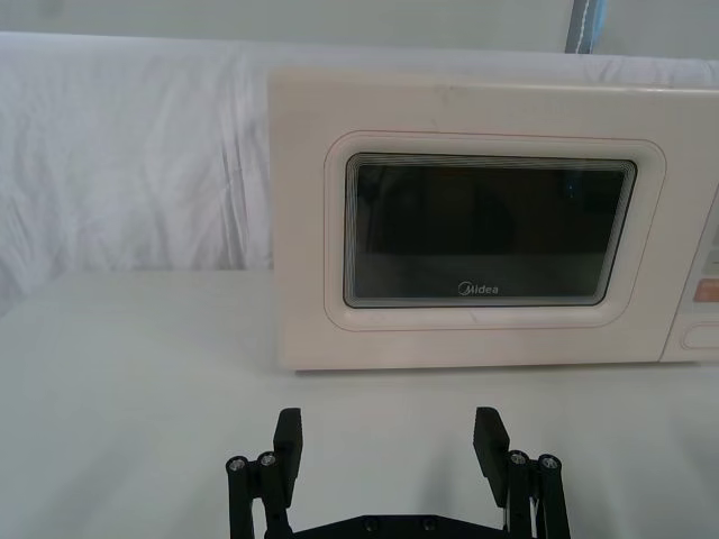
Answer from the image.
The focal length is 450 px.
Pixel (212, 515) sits 27.0 cm from the camera.
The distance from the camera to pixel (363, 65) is 60.5 cm.
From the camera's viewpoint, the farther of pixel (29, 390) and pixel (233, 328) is pixel (233, 328).
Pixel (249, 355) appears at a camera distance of 42.8 cm.
